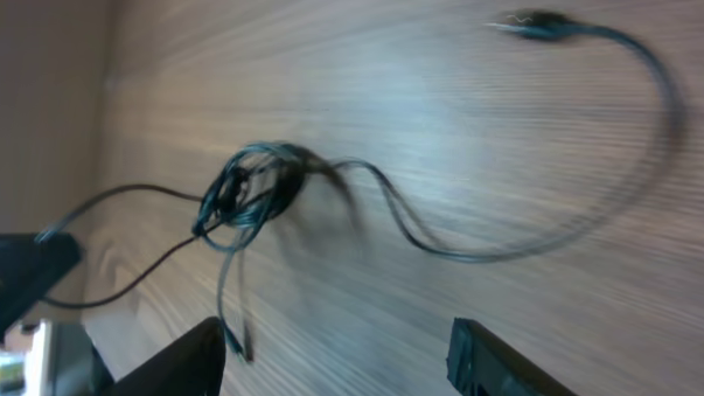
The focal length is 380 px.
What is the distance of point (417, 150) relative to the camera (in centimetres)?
24.1

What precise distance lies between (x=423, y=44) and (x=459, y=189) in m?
0.096

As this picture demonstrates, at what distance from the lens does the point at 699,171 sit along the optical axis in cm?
15.1

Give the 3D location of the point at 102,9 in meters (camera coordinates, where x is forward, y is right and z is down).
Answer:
(0.727, -0.493, -0.371)

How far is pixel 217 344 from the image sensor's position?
0.291ft

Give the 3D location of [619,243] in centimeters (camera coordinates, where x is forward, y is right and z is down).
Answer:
(16.8, 11.7, 2.0)

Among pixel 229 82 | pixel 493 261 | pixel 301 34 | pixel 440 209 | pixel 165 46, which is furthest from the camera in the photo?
pixel 165 46

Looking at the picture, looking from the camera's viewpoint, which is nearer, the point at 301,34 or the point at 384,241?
the point at 384,241

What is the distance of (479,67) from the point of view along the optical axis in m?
0.215

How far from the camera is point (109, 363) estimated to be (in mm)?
658

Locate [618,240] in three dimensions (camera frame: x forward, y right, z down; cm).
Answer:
(16.8, 11.7, 1.8)

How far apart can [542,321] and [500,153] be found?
0.088 meters

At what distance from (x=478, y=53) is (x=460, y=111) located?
0.110 ft

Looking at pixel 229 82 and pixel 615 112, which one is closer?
pixel 615 112

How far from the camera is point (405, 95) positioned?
0.814ft

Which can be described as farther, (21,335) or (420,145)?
(21,335)

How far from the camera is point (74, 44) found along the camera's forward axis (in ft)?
2.319

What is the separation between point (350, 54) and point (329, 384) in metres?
0.249

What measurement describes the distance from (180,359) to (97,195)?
834 mm

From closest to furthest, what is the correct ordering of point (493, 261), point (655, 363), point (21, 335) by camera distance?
point (655, 363)
point (493, 261)
point (21, 335)

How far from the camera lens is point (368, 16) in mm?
273

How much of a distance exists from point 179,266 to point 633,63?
18.90 inches

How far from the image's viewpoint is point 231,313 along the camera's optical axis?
38.2 cm
